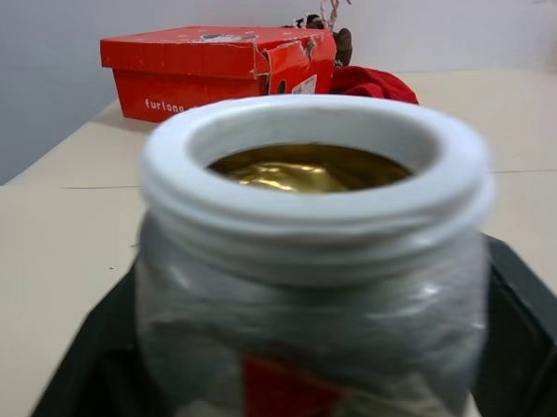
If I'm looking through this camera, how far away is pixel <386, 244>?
7.6 centimeters
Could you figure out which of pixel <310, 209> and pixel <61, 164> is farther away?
pixel <61, 164>
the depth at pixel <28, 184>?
30.4 centimeters
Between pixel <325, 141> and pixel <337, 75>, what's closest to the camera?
pixel <325, 141>
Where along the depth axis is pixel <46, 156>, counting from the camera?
35.7 centimeters
